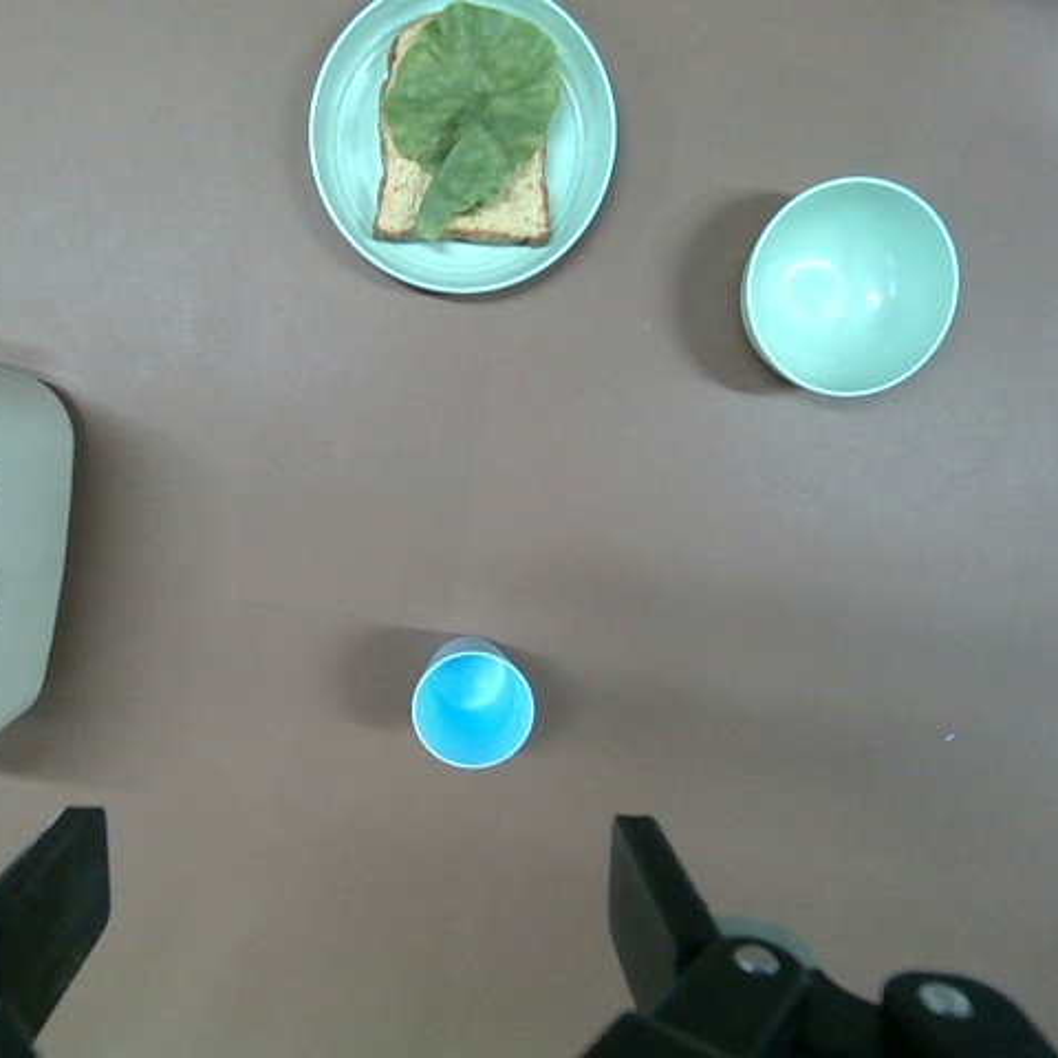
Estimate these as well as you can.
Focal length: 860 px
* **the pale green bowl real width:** 13.3 centimeters.
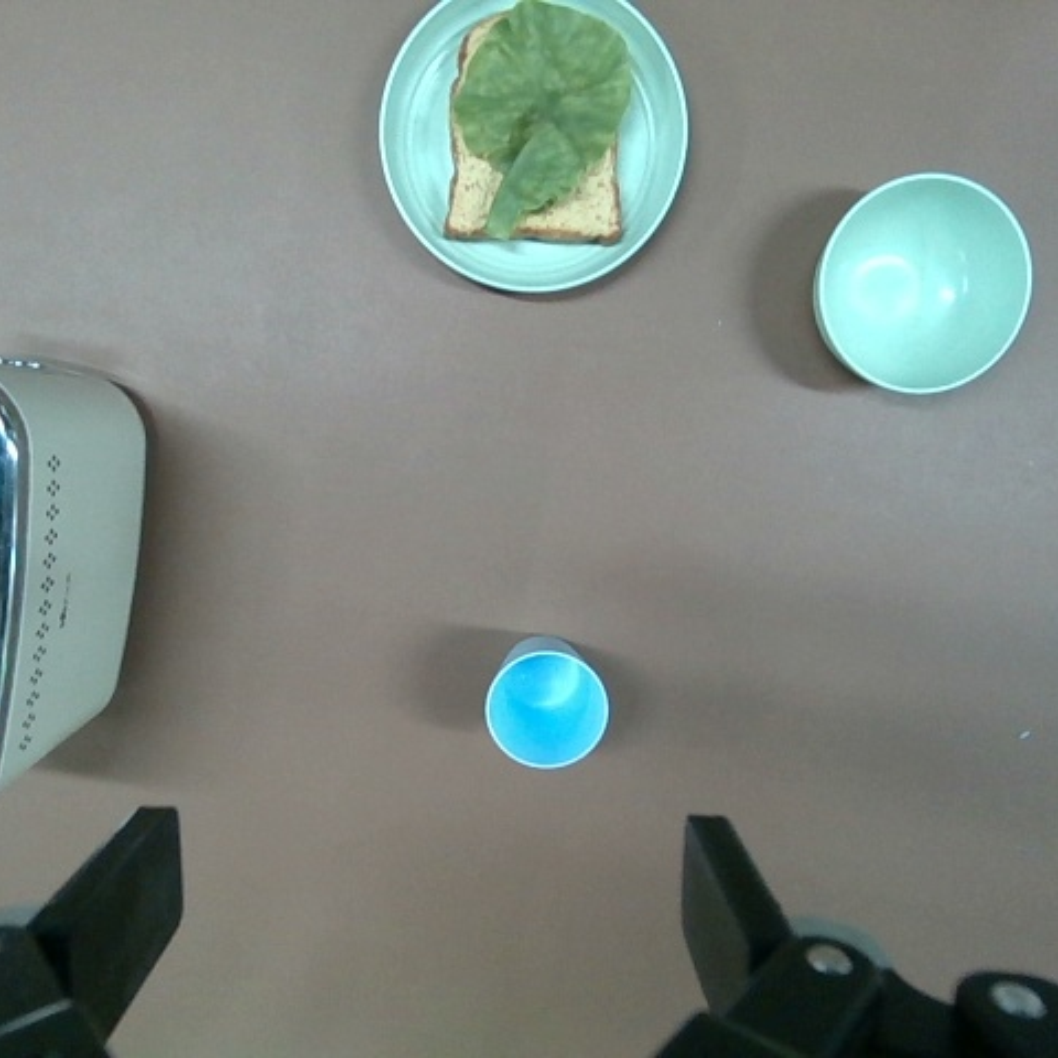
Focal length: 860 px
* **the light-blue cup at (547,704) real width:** 8.6 centimeters.
